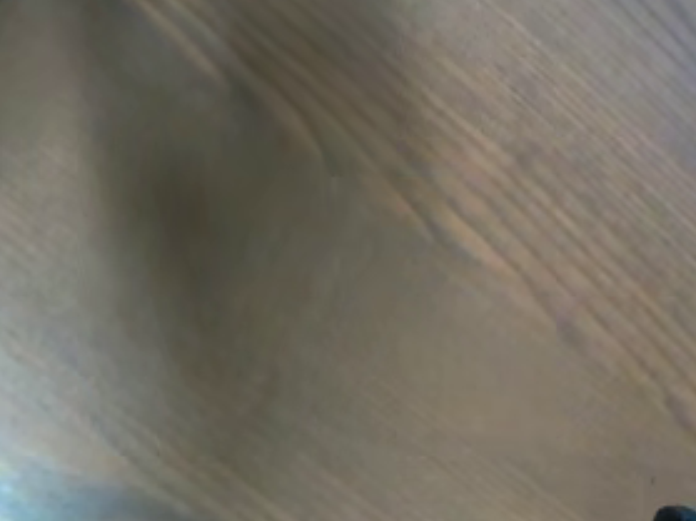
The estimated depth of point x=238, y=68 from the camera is 16 in.
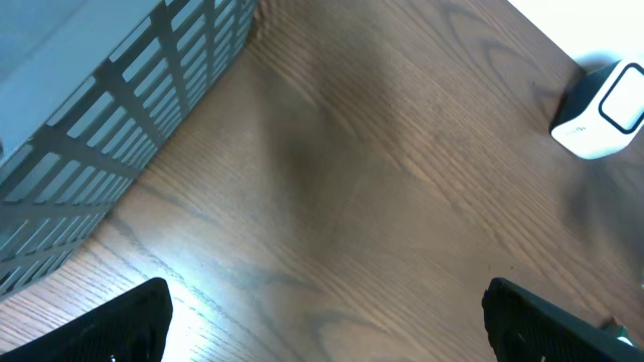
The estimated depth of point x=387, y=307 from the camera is 16 in.
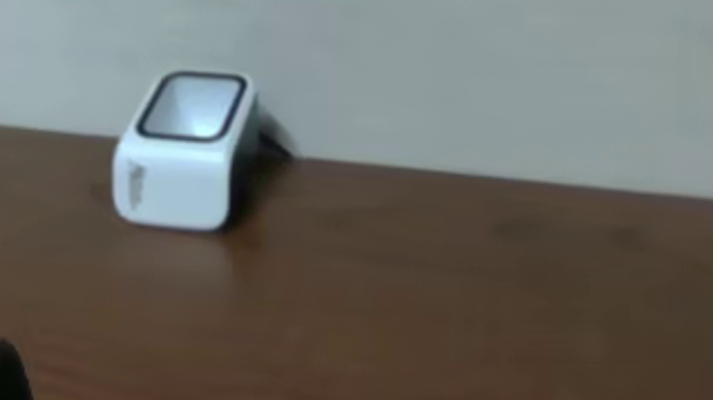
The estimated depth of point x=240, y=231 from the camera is 22 in.
